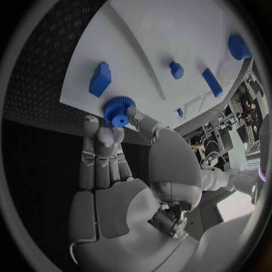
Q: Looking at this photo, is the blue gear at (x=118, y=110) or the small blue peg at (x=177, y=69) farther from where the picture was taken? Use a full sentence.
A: Of the blue gear at (x=118, y=110) and the small blue peg at (x=177, y=69), the one with the larger depth is the blue gear.
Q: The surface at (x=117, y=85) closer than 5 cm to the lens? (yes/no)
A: no
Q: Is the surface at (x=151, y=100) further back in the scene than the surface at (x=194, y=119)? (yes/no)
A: no
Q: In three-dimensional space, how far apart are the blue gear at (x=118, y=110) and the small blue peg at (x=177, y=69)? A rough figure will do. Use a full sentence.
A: The 3D distance between the blue gear at (x=118, y=110) and the small blue peg at (x=177, y=69) comes to 9 cm.
